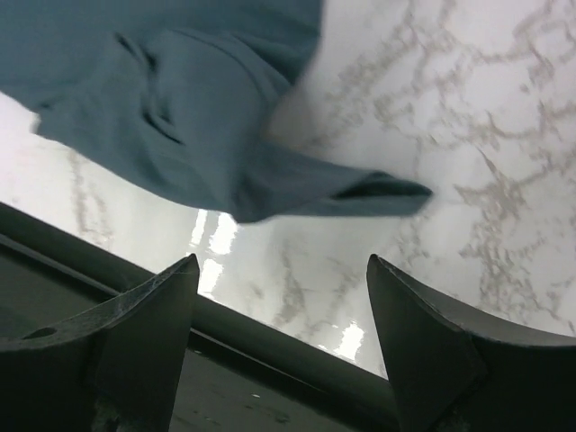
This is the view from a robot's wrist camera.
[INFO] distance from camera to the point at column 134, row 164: 20.0 centimetres
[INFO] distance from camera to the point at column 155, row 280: 11.6 centimetres
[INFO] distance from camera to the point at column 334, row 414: 20.7 centimetres
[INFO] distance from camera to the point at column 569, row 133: 16.6 centimetres
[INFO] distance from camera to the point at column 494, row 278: 18.0 centimetres
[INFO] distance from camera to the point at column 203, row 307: 21.6 centimetres
